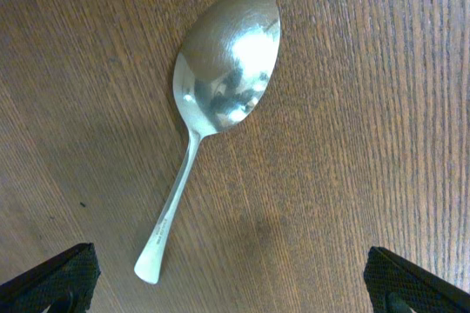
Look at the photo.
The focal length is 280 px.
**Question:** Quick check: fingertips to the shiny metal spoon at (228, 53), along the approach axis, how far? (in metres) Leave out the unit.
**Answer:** 0.061

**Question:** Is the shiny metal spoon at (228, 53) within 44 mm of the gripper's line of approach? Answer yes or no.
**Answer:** No

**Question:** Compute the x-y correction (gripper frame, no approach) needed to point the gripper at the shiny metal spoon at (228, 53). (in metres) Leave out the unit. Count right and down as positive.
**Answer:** (-0.001, -0.060)

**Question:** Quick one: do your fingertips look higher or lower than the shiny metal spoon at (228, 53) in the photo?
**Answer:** Lower

